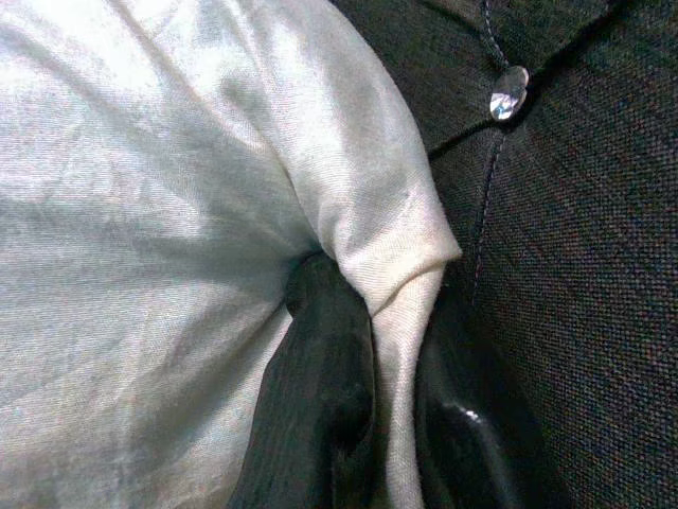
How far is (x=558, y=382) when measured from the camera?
0.105 m

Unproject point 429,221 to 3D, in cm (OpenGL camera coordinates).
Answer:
(1.5, 0.5, -7.1)

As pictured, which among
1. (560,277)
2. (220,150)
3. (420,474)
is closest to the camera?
(420,474)

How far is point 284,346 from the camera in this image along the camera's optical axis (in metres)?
0.070

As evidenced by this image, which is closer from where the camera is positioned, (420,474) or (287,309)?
(420,474)

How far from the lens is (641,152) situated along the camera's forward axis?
0.091 m

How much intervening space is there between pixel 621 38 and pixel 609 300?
0.059m

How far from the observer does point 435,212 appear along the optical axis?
0.073 metres

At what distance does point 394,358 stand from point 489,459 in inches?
0.72

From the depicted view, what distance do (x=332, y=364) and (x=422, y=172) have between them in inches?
1.47

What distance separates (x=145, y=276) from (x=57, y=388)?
2.4 cm

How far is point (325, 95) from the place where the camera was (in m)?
0.077

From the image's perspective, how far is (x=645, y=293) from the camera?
9.0cm

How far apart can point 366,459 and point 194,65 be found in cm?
7.8

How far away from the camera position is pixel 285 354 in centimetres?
6.7

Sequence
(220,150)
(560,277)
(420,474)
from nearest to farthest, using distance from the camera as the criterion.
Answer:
(420,474), (220,150), (560,277)

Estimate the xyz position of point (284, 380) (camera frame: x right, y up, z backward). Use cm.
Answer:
(-0.8, -1.9, -6.3)

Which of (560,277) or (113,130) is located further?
(560,277)

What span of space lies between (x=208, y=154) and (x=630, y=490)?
0.113m

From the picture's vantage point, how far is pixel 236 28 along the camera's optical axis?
8.3cm

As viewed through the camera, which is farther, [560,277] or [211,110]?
[560,277]

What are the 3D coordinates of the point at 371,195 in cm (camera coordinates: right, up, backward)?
(0.5, 1.0, -7.3)

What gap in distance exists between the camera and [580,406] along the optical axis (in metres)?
0.101
